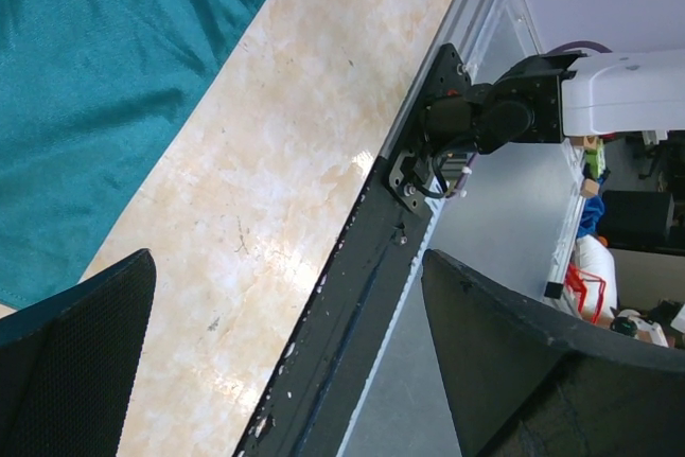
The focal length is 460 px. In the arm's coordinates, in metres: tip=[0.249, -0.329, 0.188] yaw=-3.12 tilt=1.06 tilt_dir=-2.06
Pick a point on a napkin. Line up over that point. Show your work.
Napkin: at (12, 86)
Going straight down, the gripper lands at: (102, 232)
Gap right in the picture ≈ -0.049 m
Gap up in the picture ≈ 0.080 m
Picture right, in the arm's axes = (cos(yaw), sin(yaw)) = (cos(-3.12), sin(-3.12)) = (-1.000, -0.022)
Picture up, in the arm's axes = (-sin(yaw), cos(yaw)) = (0.022, -1.000)
Move = gap right × picture right + gap up × picture up = -0.049 × (-1.000, -0.022) + 0.080 × (0.022, -1.000) = (0.051, -0.079) m
Target = tip + move = (0.249, -0.329) + (0.051, -0.079) = (0.300, -0.408) m
Distance to move = √(0.051² + (-0.079)²) = 0.094 m
Lined up before moving (within 0.02 m)? 0.094 ≥ 0.02, so no
